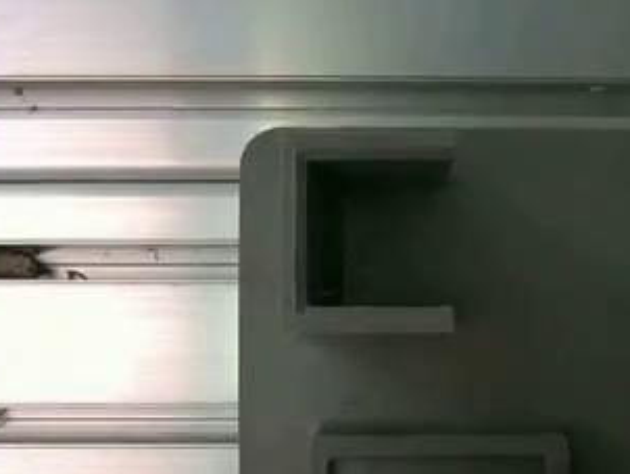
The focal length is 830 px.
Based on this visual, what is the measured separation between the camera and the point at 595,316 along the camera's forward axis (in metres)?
0.188

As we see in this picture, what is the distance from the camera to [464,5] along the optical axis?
0.202 meters

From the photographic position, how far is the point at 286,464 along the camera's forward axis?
19.1 cm

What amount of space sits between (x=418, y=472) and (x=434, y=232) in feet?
0.181

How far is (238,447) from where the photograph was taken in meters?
0.194

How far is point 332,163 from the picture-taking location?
16.6cm

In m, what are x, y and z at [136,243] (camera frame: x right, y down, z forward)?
(-0.043, 0.002, 0.207)

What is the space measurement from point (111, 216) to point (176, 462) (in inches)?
2.43

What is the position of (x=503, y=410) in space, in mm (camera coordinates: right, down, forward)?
(44, 41, 188)

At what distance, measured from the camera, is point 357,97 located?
0.204 m

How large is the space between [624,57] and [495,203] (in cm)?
5.0

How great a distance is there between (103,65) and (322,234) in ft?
0.247

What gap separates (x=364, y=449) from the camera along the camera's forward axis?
0.587 ft

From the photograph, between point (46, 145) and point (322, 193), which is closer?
point (322, 193)

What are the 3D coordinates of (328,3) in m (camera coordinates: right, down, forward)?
(0.004, -0.057, 0.205)

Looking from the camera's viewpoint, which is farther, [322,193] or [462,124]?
[462,124]

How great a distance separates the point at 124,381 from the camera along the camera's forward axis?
0.203 m

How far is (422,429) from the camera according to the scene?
0.189 meters
